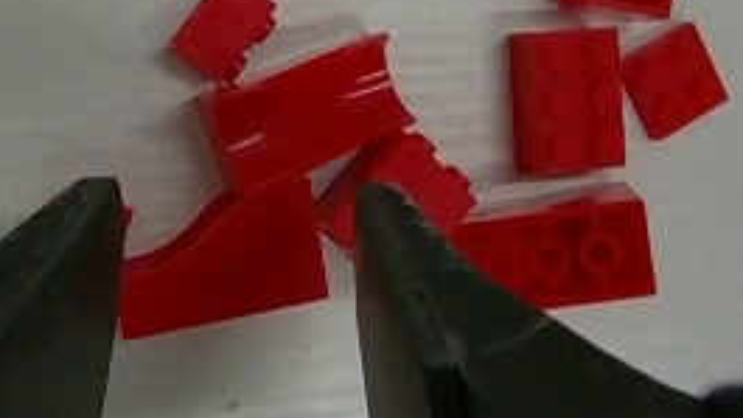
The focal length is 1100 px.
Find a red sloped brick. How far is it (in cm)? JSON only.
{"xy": [222, 259], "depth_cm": 16.5}
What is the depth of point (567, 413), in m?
0.073
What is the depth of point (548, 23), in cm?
19.0
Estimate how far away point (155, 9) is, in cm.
17.5
